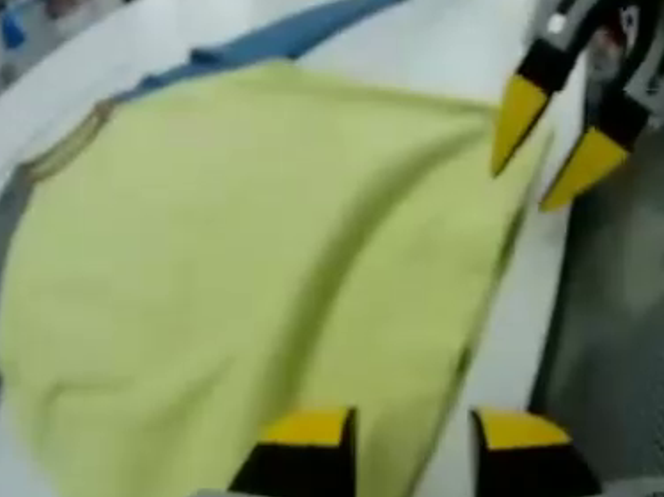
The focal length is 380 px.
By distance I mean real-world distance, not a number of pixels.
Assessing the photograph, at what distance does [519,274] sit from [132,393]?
0.191 m

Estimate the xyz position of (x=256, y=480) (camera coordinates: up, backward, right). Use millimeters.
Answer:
(-49, -69, -19)

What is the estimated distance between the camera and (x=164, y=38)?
48.1 centimetres

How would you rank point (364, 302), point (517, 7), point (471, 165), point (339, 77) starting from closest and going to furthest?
point (364, 302) → point (471, 165) → point (339, 77) → point (517, 7)

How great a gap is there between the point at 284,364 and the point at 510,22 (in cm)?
46.9

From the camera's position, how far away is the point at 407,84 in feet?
0.927

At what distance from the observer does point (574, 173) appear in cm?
13.4

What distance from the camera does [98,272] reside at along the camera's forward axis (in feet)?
0.639

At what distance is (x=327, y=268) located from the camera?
177 mm

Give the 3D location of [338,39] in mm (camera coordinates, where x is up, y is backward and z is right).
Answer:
(221, -361, -3)

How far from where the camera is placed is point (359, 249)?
184mm

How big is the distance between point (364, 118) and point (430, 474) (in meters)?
0.220

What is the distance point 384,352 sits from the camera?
14.9 cm

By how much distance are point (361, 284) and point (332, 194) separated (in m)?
0.062

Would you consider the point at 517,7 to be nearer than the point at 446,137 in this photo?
No

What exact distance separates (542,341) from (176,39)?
570 millimetres

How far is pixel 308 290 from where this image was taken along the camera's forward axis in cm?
17.2

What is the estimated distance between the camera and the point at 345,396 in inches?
5.49

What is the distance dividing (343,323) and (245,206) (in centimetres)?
9.3

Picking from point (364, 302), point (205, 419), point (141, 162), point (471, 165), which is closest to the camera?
point (205, 419)

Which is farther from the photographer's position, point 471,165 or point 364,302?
point 471,165

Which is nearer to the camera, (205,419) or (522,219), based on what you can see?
(205,419)

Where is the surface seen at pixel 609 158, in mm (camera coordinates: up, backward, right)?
(39, -123, 113)
